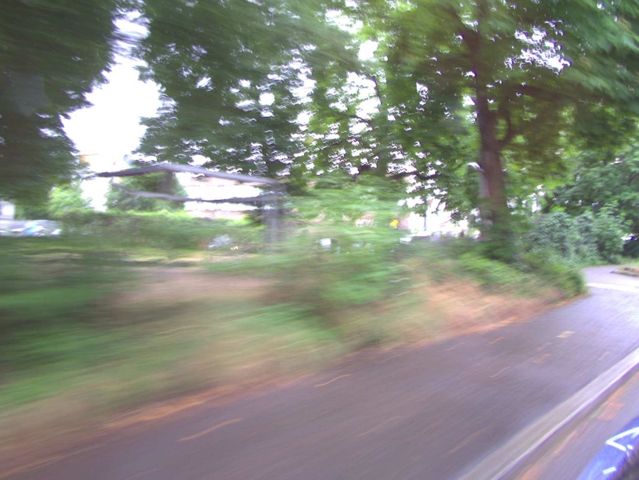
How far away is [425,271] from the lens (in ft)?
25.5

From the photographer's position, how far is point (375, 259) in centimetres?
580

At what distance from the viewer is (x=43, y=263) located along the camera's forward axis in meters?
4.03

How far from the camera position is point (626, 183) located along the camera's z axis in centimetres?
2445

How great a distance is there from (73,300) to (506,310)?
23.9ft

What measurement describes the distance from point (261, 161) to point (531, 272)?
956cm

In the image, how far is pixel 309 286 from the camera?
596 cm

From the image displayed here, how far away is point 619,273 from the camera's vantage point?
1756 cm

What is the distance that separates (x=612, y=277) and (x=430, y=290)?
13424 millimetres

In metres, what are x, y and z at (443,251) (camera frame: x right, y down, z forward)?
(2.82, 0.25, 9.81)

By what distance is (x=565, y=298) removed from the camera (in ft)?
34.8

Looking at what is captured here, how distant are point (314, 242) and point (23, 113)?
358 centimetres

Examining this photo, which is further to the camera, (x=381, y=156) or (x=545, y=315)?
(x=381, y=156)

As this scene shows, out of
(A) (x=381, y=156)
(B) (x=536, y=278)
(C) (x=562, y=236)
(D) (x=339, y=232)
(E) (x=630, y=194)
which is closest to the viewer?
(D) (x=339, y=232)

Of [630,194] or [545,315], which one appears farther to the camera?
[630,194]

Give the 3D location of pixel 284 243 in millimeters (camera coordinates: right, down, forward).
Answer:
(-511, 51, 5934)

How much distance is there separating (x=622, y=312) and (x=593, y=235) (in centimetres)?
1530

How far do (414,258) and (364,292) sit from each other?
264 cm

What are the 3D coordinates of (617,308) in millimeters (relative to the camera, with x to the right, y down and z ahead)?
(6307, 1395, 9425)

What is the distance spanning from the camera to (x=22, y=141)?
10.6 ft

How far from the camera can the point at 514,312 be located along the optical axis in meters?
8.37

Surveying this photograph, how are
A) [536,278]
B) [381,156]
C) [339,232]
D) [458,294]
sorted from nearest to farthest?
[339,232] → [458,294] → [536,278] → [381,156]

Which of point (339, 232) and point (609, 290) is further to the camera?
point (609, 290)
